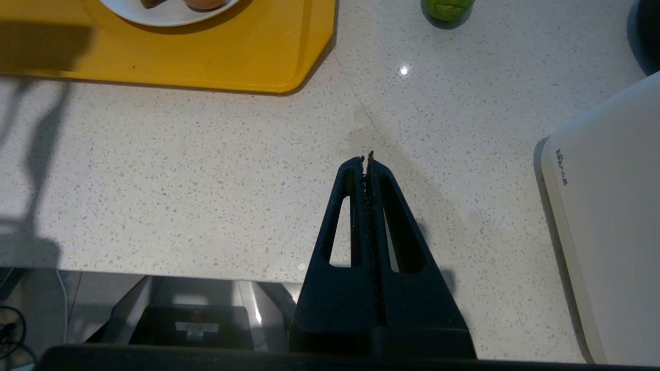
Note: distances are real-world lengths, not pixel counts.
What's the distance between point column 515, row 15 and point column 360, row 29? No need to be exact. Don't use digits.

eight inches

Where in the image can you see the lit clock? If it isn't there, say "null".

null

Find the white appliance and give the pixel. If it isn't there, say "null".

column 608, row 231

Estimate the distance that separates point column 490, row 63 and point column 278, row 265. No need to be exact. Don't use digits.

thirteen inches

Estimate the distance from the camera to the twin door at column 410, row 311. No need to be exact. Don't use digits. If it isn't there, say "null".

null

